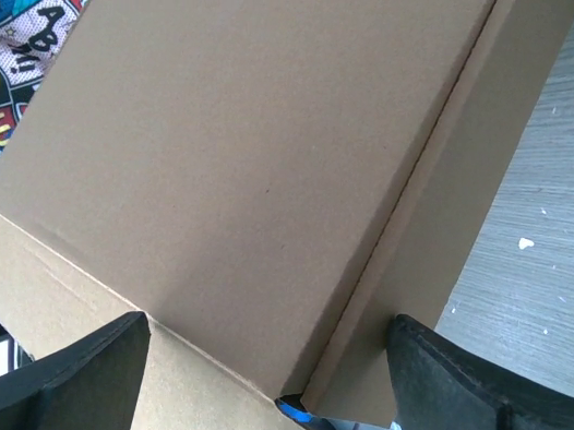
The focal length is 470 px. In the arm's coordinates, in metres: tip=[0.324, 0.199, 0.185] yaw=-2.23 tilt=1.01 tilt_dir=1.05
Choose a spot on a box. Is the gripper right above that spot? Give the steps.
Box: pixel (252, 158)
Where the gripper would land: (263, 319)
Gap right in the picture ~ -0.034 m
Gap up in the picture ~ 0.031 m
Picture right, in the arm's axes = (cos(yaw), sin(yaw)) = (cos(-2.23), sin(-2.23)) = (-0.612, -0.790)
Picture up, in the arm's axes = (-sin(yaw), cos(yaw)) = (0.790, -0.612)
Move = gap right * picture right + gap up * picture up = -0.034 * (-0.612, -0.790) + 0.031 * (0.790, -0.612) = (0.045, 0.008) m
Goal = tip + move = (0.324, 0.199) + (0.045, 0.008) = (0.369, 0.207) m
Distance to move = sqrt(0.045**2 + 0.008**2) = 0.046 m
Lined up (within 0.02 m)? 0.046 >= 0.02, so no
